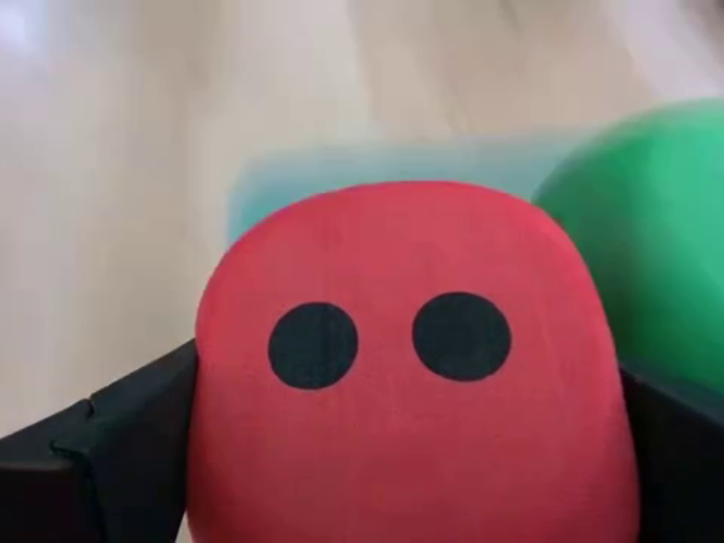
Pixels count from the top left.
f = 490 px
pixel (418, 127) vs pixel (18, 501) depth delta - 20.8 centimetres
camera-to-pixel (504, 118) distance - 25.8 centimetres
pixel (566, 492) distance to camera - 7.6 centimetres
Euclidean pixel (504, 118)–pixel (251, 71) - 14.3 centimetres
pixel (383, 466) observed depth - 7.9 centimetres
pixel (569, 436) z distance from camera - 7.9 centimetres
